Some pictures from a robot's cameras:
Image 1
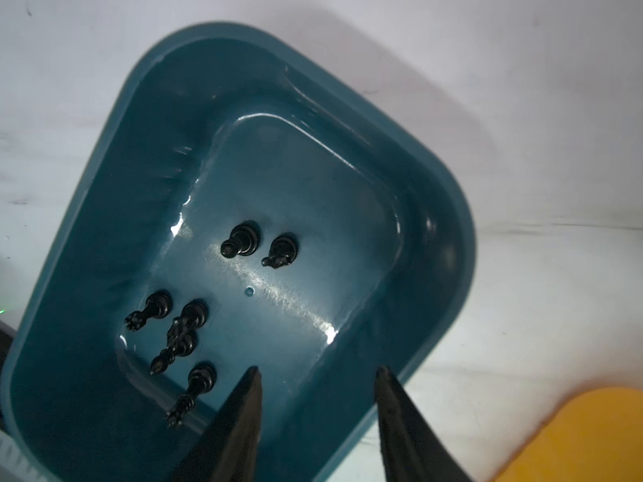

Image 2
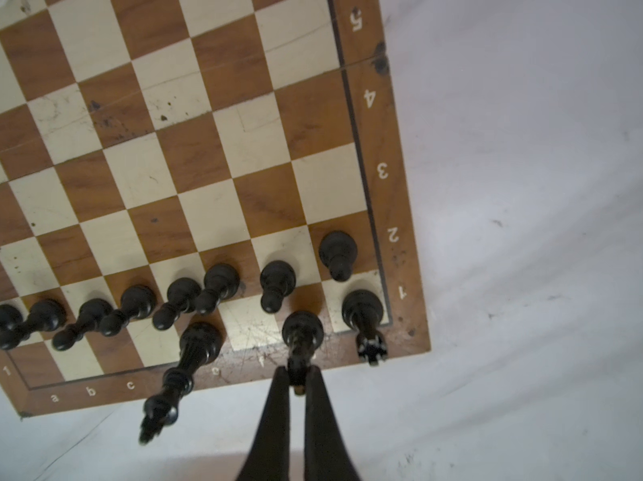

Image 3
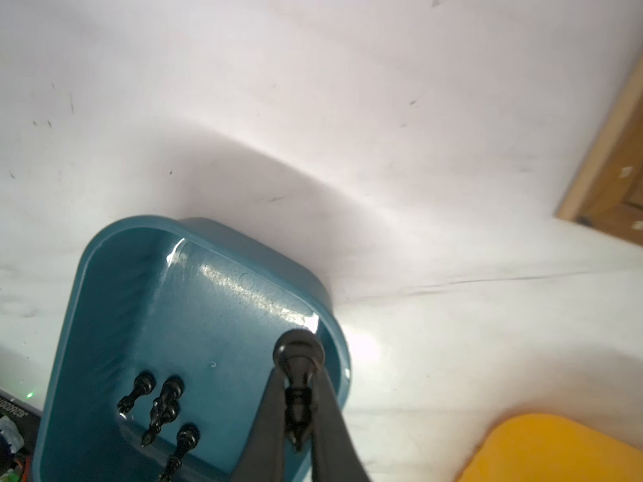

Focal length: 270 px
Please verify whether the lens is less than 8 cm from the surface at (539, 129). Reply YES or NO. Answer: NO
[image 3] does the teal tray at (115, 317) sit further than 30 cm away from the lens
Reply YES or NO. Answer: NO
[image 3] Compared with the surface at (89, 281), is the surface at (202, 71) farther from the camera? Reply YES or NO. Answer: YES
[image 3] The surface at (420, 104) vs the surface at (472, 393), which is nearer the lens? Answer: The surface at (420, 104) is closer to the camera.
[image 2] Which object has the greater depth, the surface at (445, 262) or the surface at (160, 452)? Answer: The surface at (160, 452), I'd say.
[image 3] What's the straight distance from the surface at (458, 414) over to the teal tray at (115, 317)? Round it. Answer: That's roughly 27 cm.
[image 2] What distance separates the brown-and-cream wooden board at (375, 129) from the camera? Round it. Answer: About 10 cm.
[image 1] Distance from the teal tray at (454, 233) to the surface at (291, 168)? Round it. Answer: Around 10 cm.
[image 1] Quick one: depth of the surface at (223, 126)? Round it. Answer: 16 cm.
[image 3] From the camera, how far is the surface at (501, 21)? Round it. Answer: The camera is 16 cm from the surface at (501, 21).
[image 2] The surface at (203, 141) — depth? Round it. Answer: Close to 10 cm.
